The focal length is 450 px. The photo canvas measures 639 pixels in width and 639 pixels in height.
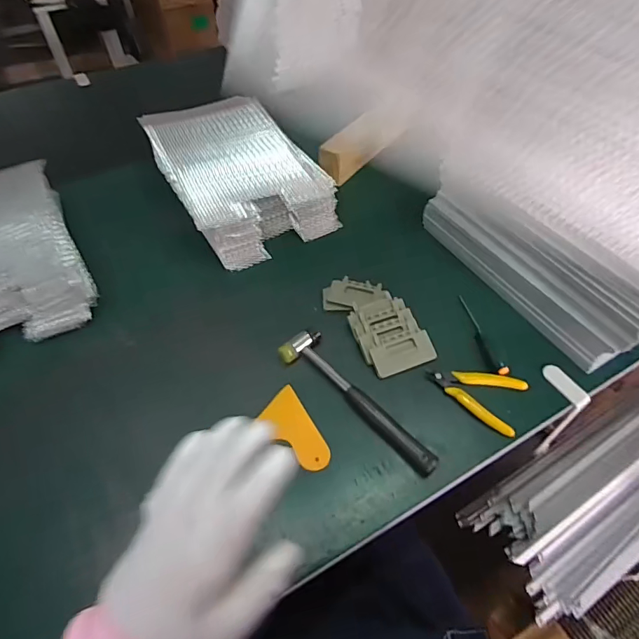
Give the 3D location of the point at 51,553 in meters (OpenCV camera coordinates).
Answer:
(-0.266, 0.233, 0.445)

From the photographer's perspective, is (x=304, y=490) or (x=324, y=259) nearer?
(x=304, y=490)

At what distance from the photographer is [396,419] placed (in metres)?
0.552

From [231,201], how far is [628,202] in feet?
1.812

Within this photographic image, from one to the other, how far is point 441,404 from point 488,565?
39.4 centimetres

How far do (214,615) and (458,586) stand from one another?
629 millimetres

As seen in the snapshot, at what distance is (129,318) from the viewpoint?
63.4 centimetres

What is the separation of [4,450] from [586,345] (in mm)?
698

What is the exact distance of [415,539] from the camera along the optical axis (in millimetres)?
557

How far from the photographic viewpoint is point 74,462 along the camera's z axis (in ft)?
1.613

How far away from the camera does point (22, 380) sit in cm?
55.6

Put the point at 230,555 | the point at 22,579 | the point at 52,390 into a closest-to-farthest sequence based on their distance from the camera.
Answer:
the point at 230,555 → the point at 22,579 → the point at 52,390

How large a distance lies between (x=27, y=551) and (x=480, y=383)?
0.531 m

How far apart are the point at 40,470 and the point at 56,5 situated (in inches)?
89.50

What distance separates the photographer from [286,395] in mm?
562

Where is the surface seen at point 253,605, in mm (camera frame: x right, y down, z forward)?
(-38, 164, 257)

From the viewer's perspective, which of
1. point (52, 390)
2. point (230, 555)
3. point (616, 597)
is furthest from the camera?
point (616, 597)

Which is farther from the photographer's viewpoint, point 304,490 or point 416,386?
point 416,386

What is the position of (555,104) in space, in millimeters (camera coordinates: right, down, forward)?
(260, -237, 493)

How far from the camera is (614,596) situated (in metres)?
0.691

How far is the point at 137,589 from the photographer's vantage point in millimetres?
255

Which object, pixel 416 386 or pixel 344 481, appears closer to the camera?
pixel 344 481

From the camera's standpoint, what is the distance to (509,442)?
53.1cm
